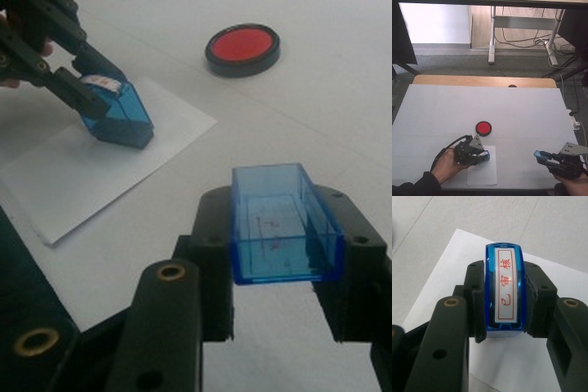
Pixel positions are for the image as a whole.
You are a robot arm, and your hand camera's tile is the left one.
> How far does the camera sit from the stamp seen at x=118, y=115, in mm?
Around 265 millimeters
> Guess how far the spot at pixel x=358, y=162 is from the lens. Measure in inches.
Around 8.8 inches
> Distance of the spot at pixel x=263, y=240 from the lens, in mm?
Around 79 millimeters
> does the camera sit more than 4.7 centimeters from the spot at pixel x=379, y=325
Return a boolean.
True
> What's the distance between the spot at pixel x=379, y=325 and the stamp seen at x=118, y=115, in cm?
Around 23.3 centimeters
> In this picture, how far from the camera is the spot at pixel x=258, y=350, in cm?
Around 17.2 centimeters
